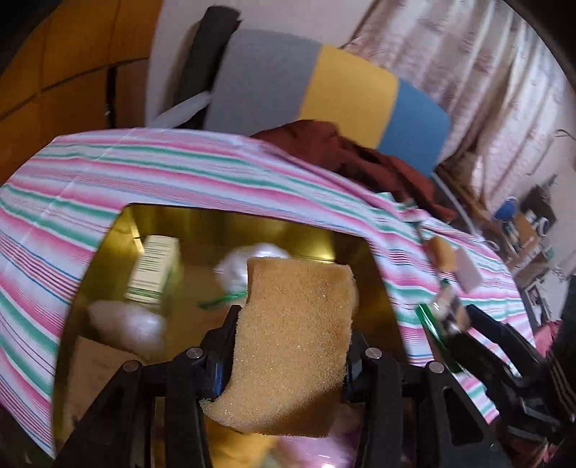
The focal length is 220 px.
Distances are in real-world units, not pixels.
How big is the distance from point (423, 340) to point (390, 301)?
11.4cm

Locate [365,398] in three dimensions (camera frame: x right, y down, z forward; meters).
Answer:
(0.032, 0.056, 0.067)

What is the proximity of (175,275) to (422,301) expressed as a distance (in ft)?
1.05

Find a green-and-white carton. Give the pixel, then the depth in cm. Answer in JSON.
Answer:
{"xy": [153, 269], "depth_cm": 16.8}

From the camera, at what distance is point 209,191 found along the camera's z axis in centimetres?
29.1

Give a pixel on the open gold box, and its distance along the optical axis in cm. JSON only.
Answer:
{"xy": [112, 248], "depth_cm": 16.5}

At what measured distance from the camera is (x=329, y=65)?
2.104 ft

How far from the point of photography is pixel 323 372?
0.254 feet

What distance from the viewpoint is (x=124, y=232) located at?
183 mm

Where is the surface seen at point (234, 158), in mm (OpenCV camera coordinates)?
(-85, -162, 357)

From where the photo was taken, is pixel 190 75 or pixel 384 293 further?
pixel 190 75

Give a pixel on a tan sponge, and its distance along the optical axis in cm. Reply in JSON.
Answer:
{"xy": [291, 342], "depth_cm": 8.4}

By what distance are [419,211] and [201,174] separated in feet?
1.40

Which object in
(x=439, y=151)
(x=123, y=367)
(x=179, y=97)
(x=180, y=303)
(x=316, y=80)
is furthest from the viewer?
(x=439, y=151)

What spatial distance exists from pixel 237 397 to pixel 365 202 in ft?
1.31

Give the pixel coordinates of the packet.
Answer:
(442, 309)

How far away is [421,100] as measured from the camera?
708 mm

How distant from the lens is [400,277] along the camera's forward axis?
29.9cm

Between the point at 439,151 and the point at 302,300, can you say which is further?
the point at 439,151

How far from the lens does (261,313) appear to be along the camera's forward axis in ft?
0.30

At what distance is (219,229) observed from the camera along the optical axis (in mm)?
219
